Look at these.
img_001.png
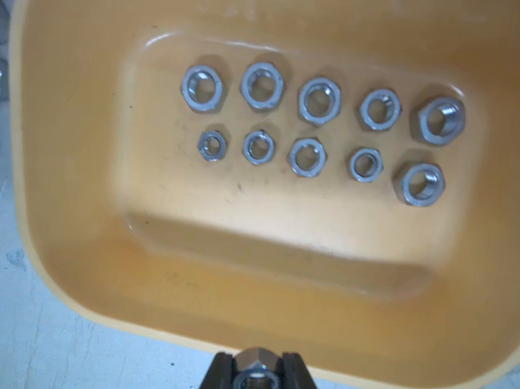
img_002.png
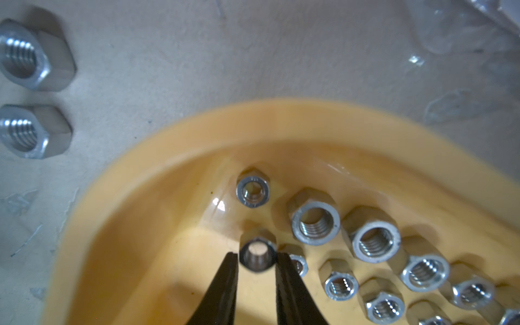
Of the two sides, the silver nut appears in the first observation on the right.
